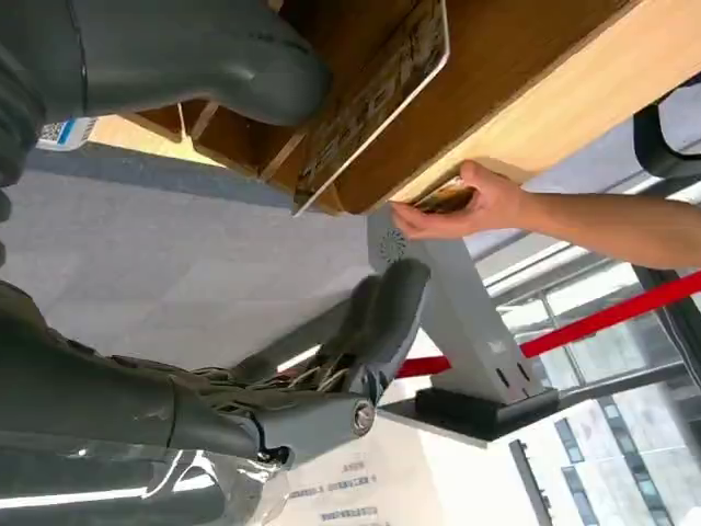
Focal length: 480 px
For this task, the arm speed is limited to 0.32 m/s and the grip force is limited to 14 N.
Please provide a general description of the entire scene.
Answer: The view appears rotated and shows dark grey robotic hand and arm parts on the left, near a wooden structure with compartments. A person's hand reaches in from the right, holding a small patterned item beside the wood. A grey floor, a grey metal stand, a red strip and large windows facing a building are also visible.
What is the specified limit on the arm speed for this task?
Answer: The arm speed is limited to 0.32 m/s.
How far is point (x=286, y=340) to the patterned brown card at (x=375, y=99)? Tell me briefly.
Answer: Around 3.98 metres.
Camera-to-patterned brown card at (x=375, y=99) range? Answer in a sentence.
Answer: The camera is 0.11 metres from the patterned brown card at (x=375, y=99).
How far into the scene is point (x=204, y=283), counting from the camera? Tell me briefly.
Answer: Roughly 2.48 metres.
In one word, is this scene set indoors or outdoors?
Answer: Indoors
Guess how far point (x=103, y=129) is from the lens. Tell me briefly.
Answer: Somewhere near 0.27 metres.
